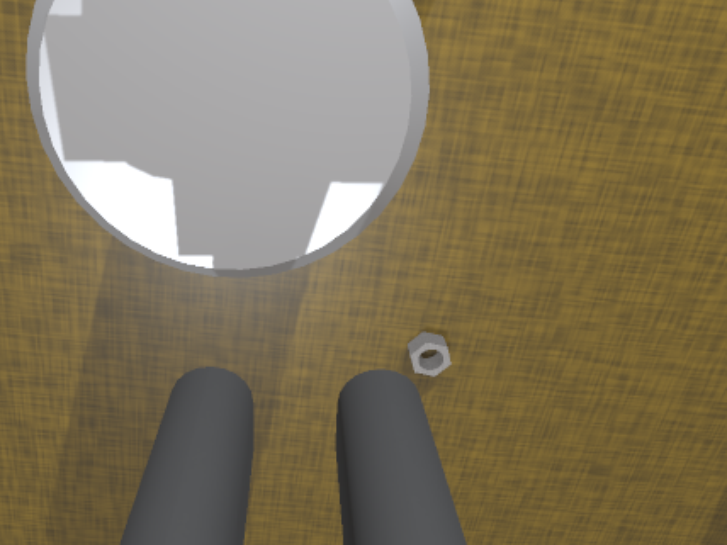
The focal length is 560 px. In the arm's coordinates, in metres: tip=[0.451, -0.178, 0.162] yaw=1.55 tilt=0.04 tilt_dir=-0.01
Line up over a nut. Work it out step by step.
Nut: pixel (432, 362)
Where the gripper would land: (297, 170)
Offset right in the picture ≈ 0.061 m
Offset up in the picture ≈ -0.088 m
Picture right, in the arm's axes = (cos(yaw), sin(yaw)) = (cos(1.55), sin(1.55)) = (0.021, 1.000)
Picture up, in the arm's axes = (-sin(yaw), cos(yaw)) = (-1.000, 0.021)
Move = offset right × picture right + offset up × picture up = 0.061 × (0.021, 1.000) + (-0.088) × (-1.000, 0.021) = (0.089, 0.059) m
New position = tip + move = (0.451, -0.178) + (0.089, 0.059) = (0.540, -0.119) m
Length of the move = √(0.089² + 0.059²) = 0.107 m
Lined up already (within 0.02 m)? 0.107 ≥ 0.02, so no
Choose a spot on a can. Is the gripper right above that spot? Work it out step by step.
Can: pixel (228, 77)
Where the gripper would land: (297, 170)
Offset right in the picture ≈ -0.013 m
Offset up in the picture ≈ 0.052 m
Picture right, in the arm's axes = (cos(yaw), sin(yaw)) = (cos(1.55), sin(1.55)) = (0.021, 1.000)
Picture up, in the arm's axes = (-sin(yaw), cos(yaw)) = (-1.000, 0.021)
Move = offset right × picture right + offset up × picture up = -0.013 × (0.021, 1.000) + 0.052 × (-1.000, 0.021) = (-0.052, -0.012) m
New position = tip + move = (0.451, -0.178) + (-0.052, -0.012) = (0.399, -0.190) m
Length of the move = √((-0.052)² + (-0.012)²) = 0.053 m
Lined up (within 0.02 m)? 0.053 ≥ 0.02, so no
